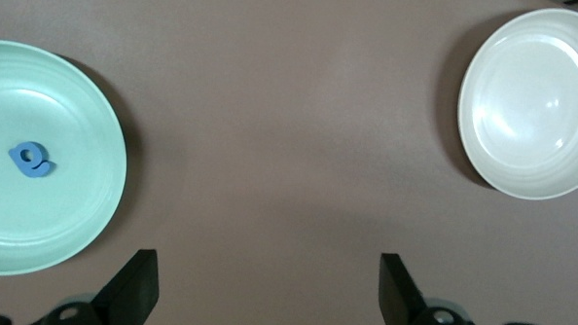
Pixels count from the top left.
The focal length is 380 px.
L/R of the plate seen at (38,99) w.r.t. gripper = left
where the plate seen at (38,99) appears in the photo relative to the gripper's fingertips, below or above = above
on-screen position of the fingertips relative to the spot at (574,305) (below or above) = above
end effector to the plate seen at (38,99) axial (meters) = 0.17
